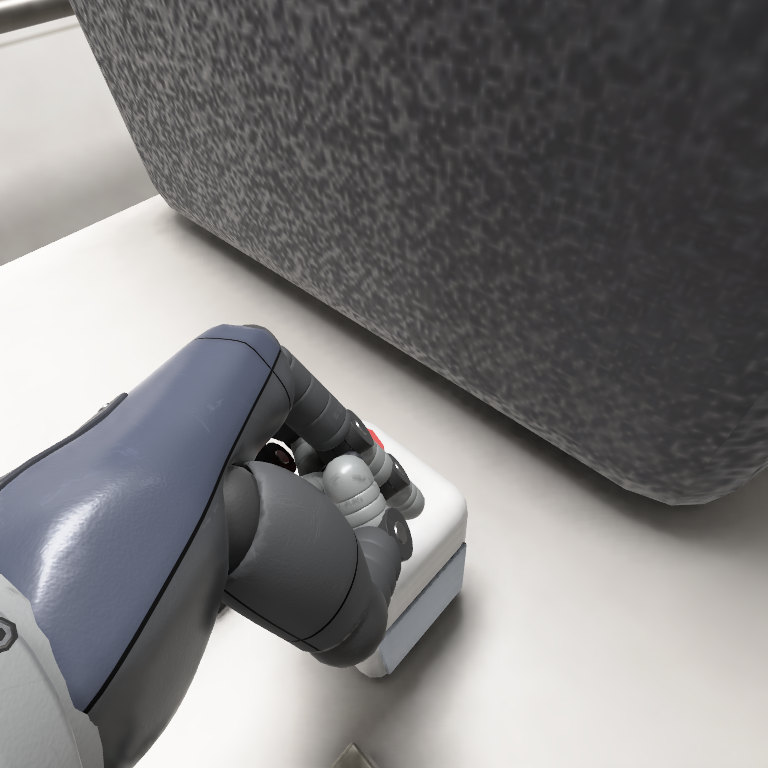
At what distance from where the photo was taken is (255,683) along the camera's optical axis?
310mm

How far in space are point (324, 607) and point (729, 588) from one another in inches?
13.39

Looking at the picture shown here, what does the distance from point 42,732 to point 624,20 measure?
248 mm

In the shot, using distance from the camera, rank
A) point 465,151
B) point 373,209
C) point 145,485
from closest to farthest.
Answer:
point 145,485 → point 465,151 → point 373,209

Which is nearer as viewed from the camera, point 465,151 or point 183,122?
point 465,151

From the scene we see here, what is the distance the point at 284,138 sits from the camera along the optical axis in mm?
375

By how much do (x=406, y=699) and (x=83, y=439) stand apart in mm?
288

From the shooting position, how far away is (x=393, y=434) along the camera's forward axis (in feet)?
1.408

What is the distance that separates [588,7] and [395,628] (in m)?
0.282

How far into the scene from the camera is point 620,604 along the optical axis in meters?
0.323

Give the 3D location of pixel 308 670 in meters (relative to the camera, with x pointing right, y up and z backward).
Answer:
(-0.049, -0.184, -0.313)

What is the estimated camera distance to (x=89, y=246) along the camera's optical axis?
68.6 cm

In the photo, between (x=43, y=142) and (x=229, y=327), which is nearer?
(x=229, y=327)

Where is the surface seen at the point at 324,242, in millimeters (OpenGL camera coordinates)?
(-52, 123, -424)

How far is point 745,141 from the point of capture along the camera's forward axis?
0.175m

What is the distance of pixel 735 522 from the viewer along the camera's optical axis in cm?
35.3

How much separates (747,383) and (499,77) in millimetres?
187

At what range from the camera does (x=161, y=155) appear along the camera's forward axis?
57.1cm

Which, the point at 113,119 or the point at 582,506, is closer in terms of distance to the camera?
the point at 582,506

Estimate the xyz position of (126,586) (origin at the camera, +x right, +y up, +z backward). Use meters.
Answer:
(-0.036, -0.028, -0.068)

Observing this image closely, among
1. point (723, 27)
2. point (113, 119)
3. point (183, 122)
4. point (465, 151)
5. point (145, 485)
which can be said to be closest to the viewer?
point (145, 485)

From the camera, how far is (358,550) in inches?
4.42

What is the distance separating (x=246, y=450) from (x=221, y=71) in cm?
39.4
